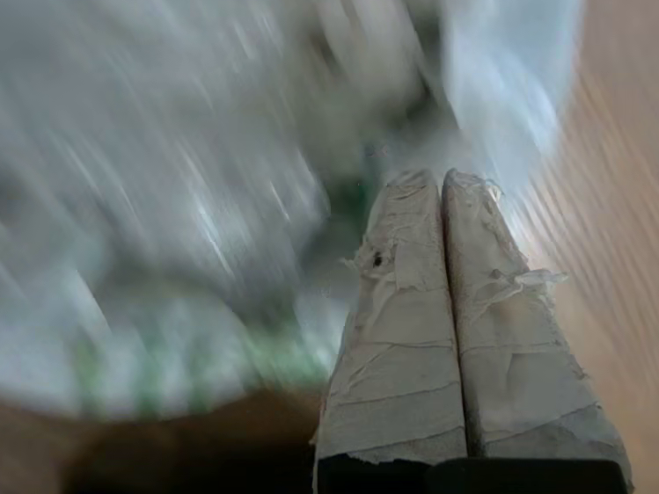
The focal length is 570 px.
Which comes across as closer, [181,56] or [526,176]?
[181,56]

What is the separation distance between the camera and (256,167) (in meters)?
0.438

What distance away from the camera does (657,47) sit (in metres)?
0.443

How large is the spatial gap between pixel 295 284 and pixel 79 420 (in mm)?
252

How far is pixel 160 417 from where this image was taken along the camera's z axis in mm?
576

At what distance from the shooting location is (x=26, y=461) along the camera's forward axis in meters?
0.572

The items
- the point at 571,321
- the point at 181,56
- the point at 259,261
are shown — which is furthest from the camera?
the point at 571,321

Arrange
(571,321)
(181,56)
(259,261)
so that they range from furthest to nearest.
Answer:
(571,321), (259,261), (181,56)

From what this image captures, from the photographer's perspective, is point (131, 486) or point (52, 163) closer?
point (52, 163)

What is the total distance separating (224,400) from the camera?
0.577 m

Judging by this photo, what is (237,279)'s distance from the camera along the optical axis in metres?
0.485

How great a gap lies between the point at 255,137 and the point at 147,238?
11.5cm

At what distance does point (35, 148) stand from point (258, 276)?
18.5 centimetres

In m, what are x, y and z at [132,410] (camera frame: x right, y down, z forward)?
(-0.184, 0.154, 0.564)

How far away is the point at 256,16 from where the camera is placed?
380 millimetres

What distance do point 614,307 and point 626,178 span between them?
14.9cm

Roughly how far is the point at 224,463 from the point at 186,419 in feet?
0.232

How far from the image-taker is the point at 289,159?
17.18 inches

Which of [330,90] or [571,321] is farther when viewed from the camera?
[571,321]

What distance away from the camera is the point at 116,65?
1.277 ft

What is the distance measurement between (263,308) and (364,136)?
6.83 inches

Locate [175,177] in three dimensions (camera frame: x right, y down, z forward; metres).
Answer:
(-0.113, -0.052, 0.433)

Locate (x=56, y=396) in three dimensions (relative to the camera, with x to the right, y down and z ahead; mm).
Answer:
(-242, 134, 541)
